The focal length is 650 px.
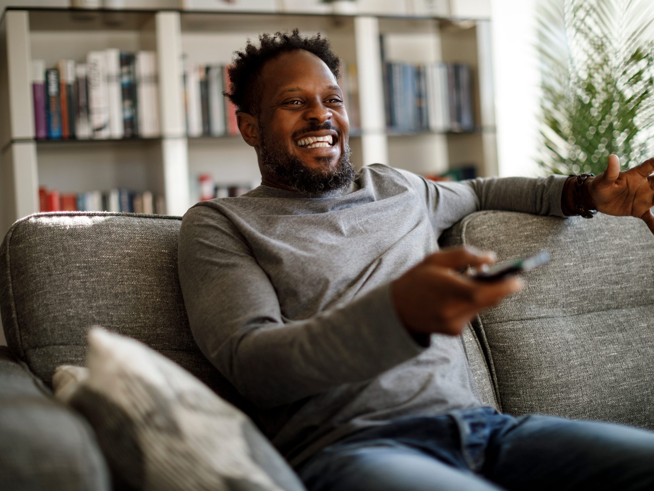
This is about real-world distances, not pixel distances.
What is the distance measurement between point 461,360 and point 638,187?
0.57 metres

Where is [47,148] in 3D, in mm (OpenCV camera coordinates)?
(-1248, -432, 2913)

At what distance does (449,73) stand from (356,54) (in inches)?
20.7

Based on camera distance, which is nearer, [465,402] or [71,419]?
[71,419]

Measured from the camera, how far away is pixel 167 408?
73 cm

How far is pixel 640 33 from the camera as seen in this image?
2653mm

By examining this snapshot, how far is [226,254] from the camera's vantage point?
115 centimetres

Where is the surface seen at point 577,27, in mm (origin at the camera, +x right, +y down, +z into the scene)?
(1055, -917, 2736)

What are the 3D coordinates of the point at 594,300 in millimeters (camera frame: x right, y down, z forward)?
(615, 127, 1497)

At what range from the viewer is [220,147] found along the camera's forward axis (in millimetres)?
3180

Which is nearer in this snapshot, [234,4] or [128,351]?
[128,351]

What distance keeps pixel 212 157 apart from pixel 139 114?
1.48 ft

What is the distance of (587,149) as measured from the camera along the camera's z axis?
2650 millimetres

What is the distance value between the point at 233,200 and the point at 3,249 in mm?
460

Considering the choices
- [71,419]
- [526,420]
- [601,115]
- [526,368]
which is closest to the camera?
[71,419]

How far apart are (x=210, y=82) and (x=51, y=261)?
183cm

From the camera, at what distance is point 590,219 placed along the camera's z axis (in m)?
1.55

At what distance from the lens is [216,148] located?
3.18 metres

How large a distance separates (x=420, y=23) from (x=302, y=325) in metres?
2.71

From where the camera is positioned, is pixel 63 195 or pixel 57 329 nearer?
pixel 57 329

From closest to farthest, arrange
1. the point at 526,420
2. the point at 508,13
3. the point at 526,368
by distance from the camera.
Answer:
the point at 526,420 < the point at 526,368 < the point at 508,13

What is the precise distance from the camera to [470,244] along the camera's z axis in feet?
4.95

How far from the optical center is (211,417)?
2.50 ft
